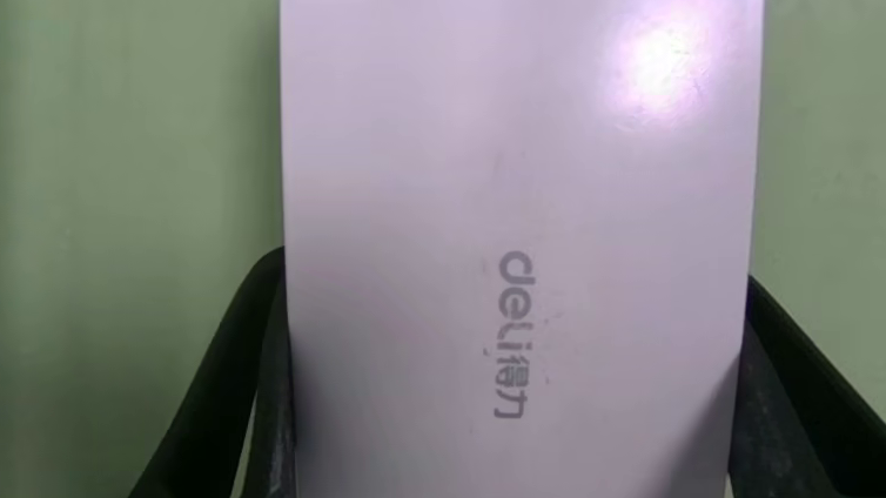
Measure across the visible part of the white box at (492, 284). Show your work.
Real span ~ 6.7 cm
Endpoints: (286, 284), (745, 284)
Span in pixels = 745 - 286 = 459 px
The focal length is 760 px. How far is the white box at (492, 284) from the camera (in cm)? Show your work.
Depth = focal length * real span / span in pixels = 760 * 6.7 / 459 = 11.1 cm
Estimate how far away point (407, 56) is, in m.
0.107
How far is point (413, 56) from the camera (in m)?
0.107
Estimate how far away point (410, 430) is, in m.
0.116
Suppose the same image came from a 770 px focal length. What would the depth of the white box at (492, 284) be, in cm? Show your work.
Depth = focal length * real span / span in pixels = 770 * 6.7 / 459 = 11.2 cm
